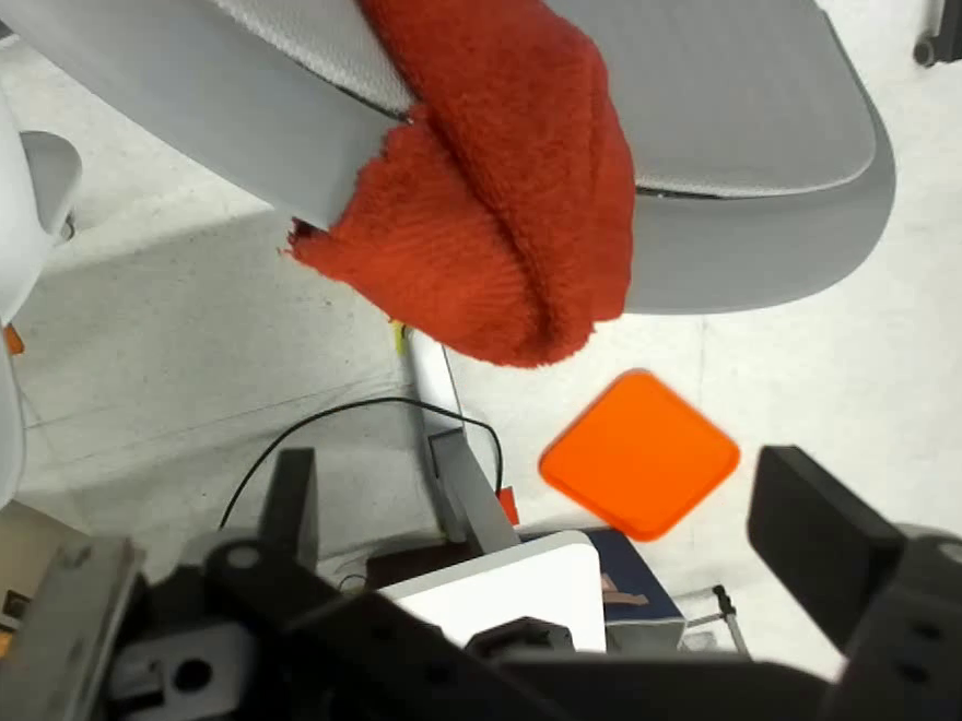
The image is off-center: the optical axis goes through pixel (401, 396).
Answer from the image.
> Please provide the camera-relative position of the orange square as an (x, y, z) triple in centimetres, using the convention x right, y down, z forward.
49.9, 12.4, 163.4
